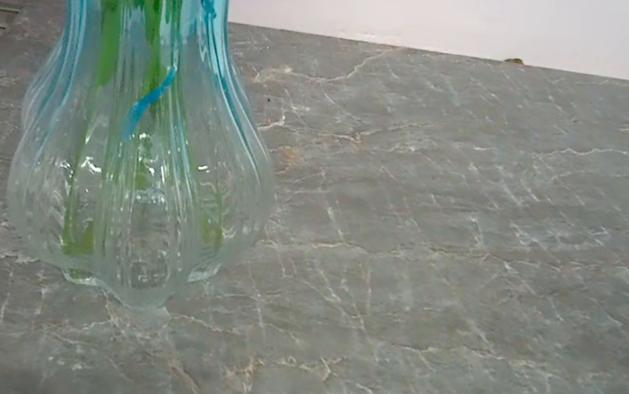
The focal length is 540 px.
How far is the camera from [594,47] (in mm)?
483

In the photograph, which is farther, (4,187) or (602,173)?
(602,173)

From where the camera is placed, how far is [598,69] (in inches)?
19.43

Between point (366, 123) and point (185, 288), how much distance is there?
17.9cm

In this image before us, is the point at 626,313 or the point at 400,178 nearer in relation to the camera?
the point at 626,313

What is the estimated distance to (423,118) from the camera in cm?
39.0

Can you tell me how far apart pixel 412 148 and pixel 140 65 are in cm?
22.0

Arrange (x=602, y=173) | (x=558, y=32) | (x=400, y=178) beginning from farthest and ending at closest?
(x=558, y=32) → (x=602, y=173) → (x=400, y=178)

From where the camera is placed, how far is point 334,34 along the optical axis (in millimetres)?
455

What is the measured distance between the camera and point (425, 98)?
1.349 ft

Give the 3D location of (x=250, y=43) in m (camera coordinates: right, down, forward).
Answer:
(-0.053, -0.111, 0.420)

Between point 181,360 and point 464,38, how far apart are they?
0.353m

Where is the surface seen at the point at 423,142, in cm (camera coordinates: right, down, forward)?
(6.3, -3.2, 37.1)

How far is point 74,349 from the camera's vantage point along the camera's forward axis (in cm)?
20.6

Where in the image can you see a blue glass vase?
[143, 144]

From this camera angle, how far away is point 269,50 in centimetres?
41.7

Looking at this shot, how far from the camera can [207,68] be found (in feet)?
0.620

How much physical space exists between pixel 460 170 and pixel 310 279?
0.137 meters
